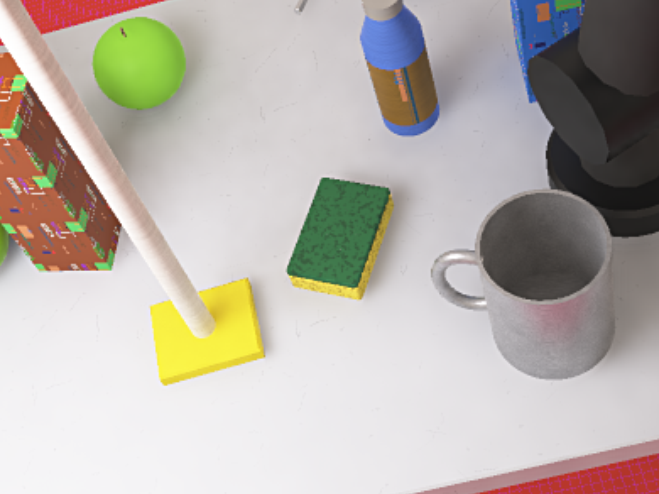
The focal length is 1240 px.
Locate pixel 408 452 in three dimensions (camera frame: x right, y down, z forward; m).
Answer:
(0.055, 0.145, 0.890)

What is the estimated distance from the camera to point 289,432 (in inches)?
36.10

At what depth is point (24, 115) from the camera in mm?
871

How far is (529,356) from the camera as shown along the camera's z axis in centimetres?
87.1

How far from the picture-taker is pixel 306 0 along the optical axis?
1127 millimetres

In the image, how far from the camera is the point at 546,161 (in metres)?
0.953

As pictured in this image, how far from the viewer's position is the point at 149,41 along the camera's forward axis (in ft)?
3.446

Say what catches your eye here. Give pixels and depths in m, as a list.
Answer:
- bottle [397, 61]: 0.947 m
- sponge [340, 237]: 0.963 m
- mug [541, 266]: 0.927 m

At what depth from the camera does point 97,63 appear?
41.79 inches

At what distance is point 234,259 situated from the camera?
1.004 metres

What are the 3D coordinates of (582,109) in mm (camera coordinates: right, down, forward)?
(169, -92, 830)
